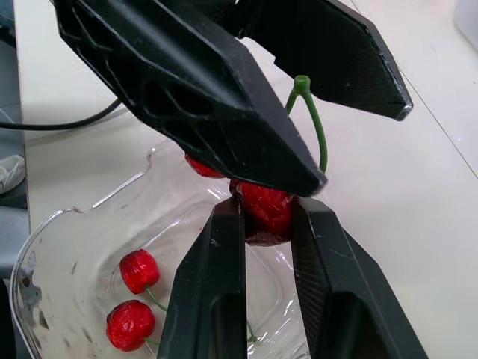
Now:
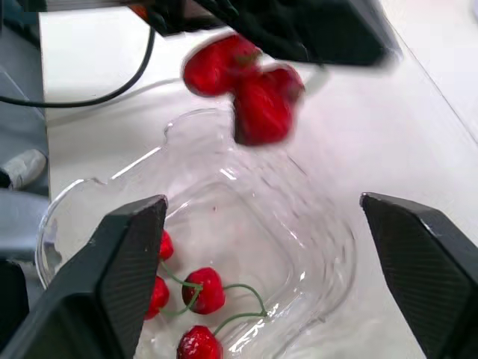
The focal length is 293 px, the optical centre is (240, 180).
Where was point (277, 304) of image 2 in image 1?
[266, 329]
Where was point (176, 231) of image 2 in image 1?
[162, 254]
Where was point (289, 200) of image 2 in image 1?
hidden
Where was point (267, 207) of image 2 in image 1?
hidden
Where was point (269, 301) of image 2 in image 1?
[258, 326]
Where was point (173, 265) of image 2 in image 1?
[159, 292]
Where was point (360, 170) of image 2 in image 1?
[348, 187]
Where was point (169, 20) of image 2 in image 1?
moved
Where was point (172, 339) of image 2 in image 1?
out of view
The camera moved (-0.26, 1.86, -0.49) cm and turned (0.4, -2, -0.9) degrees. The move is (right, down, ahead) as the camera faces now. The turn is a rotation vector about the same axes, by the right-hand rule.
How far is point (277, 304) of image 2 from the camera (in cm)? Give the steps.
In image 1: (266, 329)
Lens distortion: small
With the camera's turn undone = (266, 329) rotated by (-0.4, 2, 0.9) degrees = (274, 333)
Parallax in y = 333 - 304 = 29 px
Pixels from centre = 333 - 180 = 153 px
Depth = (focal length × move down - pixels from centre × move ahead) / parallax = (293 × 1.86 - 153 × (-0.49)) / 29 = (544.98 - (-74.97)) / 29 = 619.95 / 29 = 21.4 cm
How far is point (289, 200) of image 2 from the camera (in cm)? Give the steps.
In image 1: hidden, so can't triangulate
Depth by eye ≈ 24.8 cm
